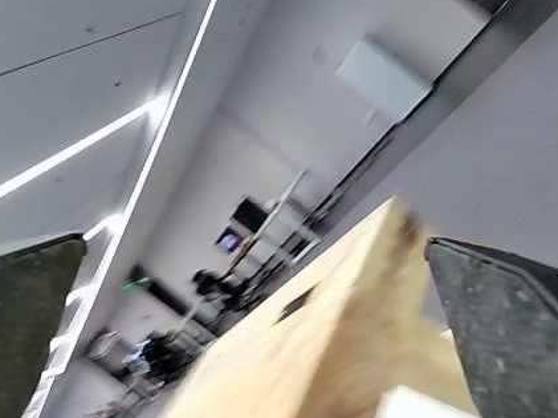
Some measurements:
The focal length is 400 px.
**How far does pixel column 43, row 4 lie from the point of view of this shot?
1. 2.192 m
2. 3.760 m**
1.

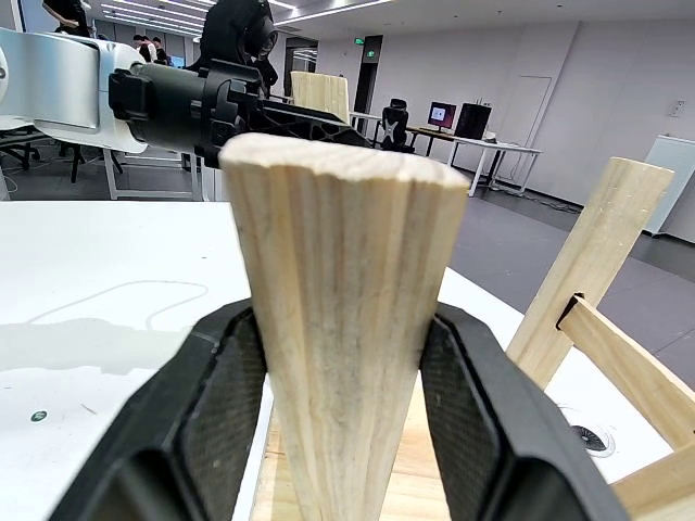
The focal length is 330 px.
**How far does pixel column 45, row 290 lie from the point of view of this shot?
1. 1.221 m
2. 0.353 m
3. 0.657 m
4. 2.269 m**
2.

